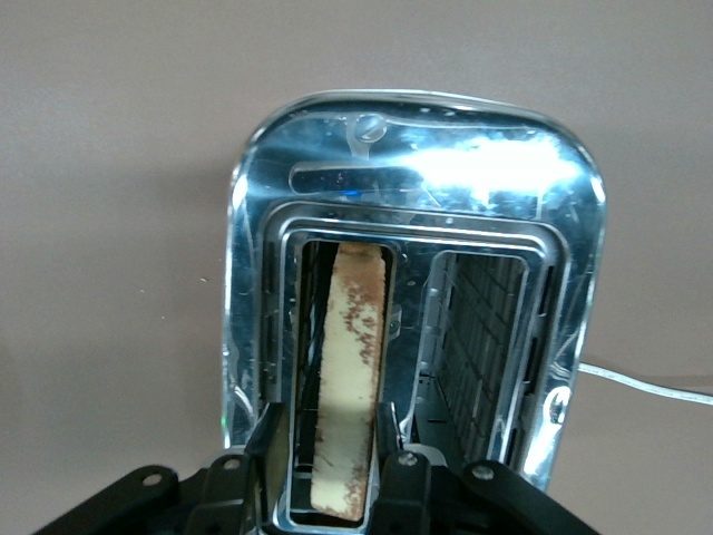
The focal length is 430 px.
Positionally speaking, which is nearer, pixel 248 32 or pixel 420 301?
pixel 420 301

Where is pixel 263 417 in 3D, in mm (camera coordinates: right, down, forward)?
(-33, 51, 148)

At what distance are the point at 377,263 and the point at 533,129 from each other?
7.6 cm

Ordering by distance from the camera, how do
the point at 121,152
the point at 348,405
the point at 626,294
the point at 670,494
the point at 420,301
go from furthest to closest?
the point at 670,494 > the point at 626,294 > the point at 121,152 > the point at 420,301 > the point at 348,405

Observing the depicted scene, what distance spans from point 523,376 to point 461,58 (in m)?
0.235

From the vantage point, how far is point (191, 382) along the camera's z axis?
1.254 feet

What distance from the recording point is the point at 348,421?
0.153 m

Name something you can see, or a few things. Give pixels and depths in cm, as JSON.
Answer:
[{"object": "toast", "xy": [354, 334], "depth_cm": 14.8}]

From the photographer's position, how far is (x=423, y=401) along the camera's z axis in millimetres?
305

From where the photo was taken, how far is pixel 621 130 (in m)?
0.323

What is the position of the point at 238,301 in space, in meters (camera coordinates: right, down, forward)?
(-0.048, 0.013, 0.173)

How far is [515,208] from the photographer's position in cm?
16.1

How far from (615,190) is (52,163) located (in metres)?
0.440

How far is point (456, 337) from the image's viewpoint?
0.278m

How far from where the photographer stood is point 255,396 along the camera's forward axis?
18.5 cm

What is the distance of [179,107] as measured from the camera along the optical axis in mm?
322

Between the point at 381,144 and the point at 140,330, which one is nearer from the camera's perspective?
the point at 381,144

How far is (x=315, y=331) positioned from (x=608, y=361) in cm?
30.1
